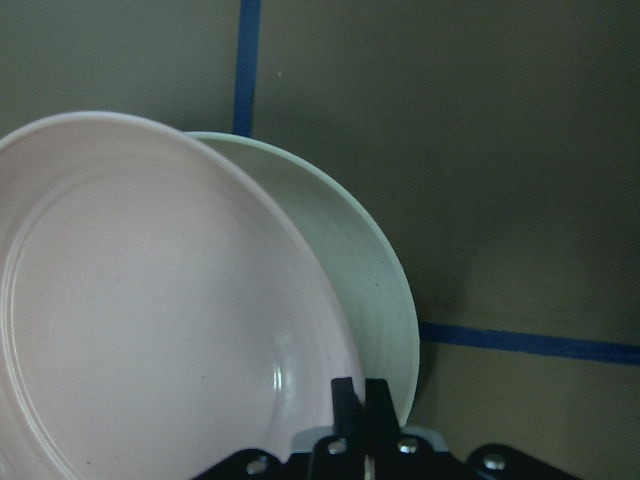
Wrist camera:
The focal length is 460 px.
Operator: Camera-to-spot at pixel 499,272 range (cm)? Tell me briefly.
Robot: The spot at pixel 499,272 sits about 21.0 cm away.
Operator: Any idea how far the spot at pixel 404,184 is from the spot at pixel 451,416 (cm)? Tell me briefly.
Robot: It comes to 11.4 cm.
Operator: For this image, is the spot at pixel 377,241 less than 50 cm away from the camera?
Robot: yes
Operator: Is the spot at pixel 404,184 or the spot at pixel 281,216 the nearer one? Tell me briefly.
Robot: the spot at pixel 281,216
